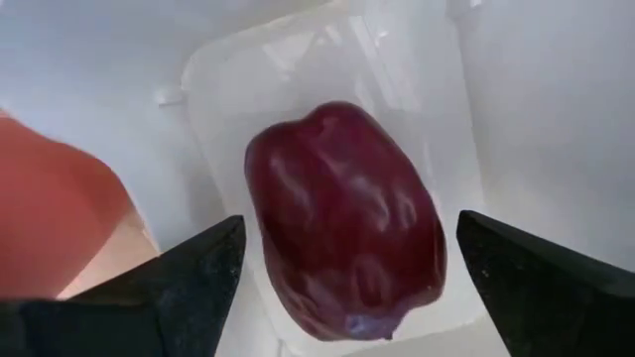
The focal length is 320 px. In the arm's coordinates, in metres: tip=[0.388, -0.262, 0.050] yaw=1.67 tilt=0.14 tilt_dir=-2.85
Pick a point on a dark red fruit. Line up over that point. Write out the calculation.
Dark red fruit: pixel (341, 218)
Where the gripper would land: (346, 233)
Gap right in the image ~ -0.002 m
Gap up in the image ~ 0.009 m
Image right, in the arm's axes = (cos(yaw), sin(yaw)) = (cos(1.67), sin(1.67)) = (-0.099, 0.995)
Image up, in the arm's axes = (-sin(yaw), cos(yaw)) = (-0.995, -0.099)
Move = gap right * image right + gap up * image up = -0.002 * (-0.099, 0.995) + 0.009 * (-0.995, -0.099) = (-0.009, -0.003) m
Target = tip + move = (0.388, -0.262) + (-0.009, -0.003) = (0.379, -0.265) m
Distance to move = sqrt((-0.009)**2 + (-0.003)**2) = 0.009 m
Lined up already (within 0.02 m)? 0.009 < 0.02, so yes
